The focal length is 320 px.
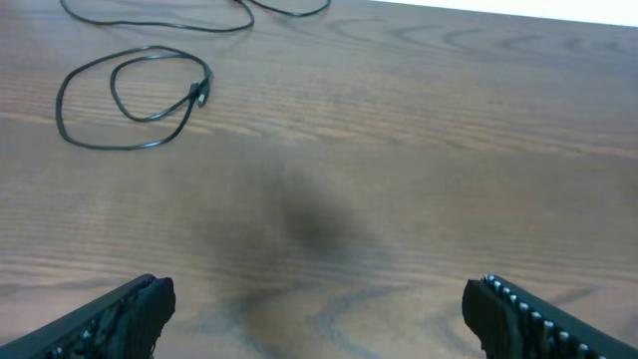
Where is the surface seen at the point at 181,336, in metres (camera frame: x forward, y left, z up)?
(0.280, 0.122, -0.136)

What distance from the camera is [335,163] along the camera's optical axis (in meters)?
0.395

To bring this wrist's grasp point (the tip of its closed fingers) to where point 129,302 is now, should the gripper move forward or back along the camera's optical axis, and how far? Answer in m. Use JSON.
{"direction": "back", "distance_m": 0.022}

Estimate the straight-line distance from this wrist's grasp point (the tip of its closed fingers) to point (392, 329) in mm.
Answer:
239

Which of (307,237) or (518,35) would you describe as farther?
(518,35)

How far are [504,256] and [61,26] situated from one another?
0.686 meters

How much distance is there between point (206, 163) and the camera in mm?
378

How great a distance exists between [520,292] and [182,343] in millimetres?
285

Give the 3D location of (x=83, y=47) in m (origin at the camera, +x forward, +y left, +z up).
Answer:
(0.464, 0.345, 0.192)

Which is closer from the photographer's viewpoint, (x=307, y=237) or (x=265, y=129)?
(x=307, y=237)

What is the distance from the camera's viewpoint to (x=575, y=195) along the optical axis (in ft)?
1.324

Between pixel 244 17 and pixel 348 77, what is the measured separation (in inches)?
8.47

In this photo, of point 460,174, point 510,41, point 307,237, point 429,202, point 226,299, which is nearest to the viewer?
point 226,299

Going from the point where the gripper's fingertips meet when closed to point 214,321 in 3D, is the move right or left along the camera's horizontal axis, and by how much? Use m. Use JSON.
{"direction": "left", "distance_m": 0.095}

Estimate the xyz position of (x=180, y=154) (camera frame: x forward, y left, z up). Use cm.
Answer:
(38.1, 16.6, 3.0)

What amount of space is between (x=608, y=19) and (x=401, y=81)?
50.8 cm

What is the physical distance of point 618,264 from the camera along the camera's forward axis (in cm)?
35.7

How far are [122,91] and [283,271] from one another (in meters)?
0.326

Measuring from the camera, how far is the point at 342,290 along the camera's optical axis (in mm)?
315

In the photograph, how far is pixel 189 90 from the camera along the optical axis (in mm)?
430

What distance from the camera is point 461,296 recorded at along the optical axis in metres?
0.322

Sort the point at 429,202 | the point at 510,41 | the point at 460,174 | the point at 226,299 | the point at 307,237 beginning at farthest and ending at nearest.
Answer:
1. the point at 510,41
2. the point at 460,174
3. the point at 429,202
4. the point at 307,237
5. the point at 226,299

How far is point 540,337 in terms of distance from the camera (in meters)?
0.066

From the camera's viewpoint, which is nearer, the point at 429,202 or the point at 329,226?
the point at 329,226

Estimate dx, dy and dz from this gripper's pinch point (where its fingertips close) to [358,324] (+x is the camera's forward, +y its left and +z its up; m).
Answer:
(0.204, -0.035, -0.100)

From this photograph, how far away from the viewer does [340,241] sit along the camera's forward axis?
1.120ft

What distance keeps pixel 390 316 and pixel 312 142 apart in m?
0.219
